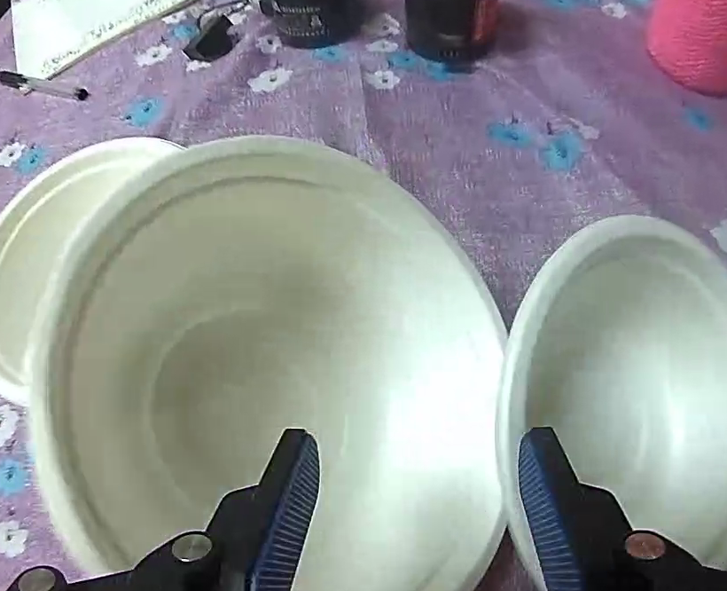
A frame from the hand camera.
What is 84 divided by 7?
12
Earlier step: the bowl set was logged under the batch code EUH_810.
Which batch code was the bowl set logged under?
EUH_810
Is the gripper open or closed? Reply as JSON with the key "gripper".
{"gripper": "open"}
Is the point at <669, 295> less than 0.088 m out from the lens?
No
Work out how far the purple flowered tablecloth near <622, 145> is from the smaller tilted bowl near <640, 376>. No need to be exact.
Around 0.15 m
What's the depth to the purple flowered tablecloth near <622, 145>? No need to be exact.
Around 0.26 m
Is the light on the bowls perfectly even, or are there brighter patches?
The light is uneven, with bright patches on the insides of the bowls.
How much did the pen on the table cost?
Can't tell from the photo.
